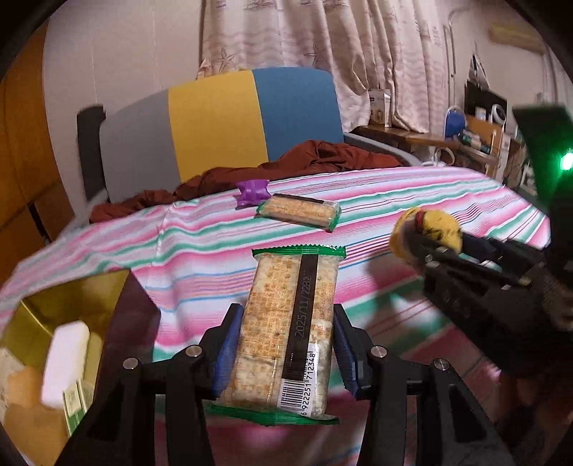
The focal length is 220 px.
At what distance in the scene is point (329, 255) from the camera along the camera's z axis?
0.132 m

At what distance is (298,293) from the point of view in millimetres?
114

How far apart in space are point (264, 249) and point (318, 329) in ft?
0.204

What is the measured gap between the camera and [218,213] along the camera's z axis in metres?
0.323

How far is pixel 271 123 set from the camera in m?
0.811

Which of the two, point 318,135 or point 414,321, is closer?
point 414,321

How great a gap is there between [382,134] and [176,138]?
950 millimetres

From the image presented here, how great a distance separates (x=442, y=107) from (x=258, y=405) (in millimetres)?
1922

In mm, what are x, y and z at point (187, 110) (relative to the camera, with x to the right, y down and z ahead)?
(-399, -576, 707)

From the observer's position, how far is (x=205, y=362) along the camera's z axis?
72 millimetres

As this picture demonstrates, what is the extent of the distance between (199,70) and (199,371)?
1245mm

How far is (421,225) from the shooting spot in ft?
0.486

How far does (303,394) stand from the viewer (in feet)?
0.262

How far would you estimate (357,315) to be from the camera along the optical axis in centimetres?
16.3

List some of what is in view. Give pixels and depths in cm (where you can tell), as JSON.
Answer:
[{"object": "purple wrapper", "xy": [252, 192], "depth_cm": 32.1}, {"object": "white block", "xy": [64, 362]}, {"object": "cracker packet", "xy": [286, 333], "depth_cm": 9.9}, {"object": "gold tin", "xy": [32, 312]}]

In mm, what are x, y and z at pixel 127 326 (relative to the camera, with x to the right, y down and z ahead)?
(-111, 53, 119)

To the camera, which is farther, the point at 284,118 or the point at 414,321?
the point at 284,118

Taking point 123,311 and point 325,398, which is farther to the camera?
point 123,311
